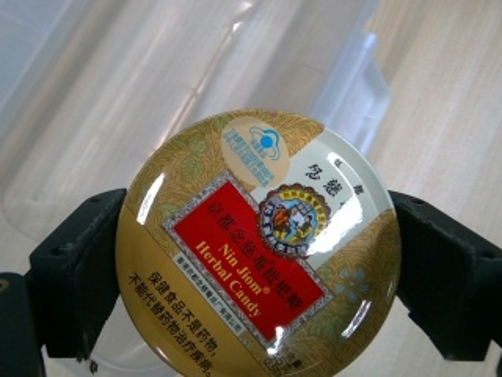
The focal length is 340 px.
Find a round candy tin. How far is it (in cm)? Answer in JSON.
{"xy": [259, 255], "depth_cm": 7.5}
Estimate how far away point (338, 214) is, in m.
0.076
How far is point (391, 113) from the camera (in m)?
0.251
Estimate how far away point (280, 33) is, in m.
0.265
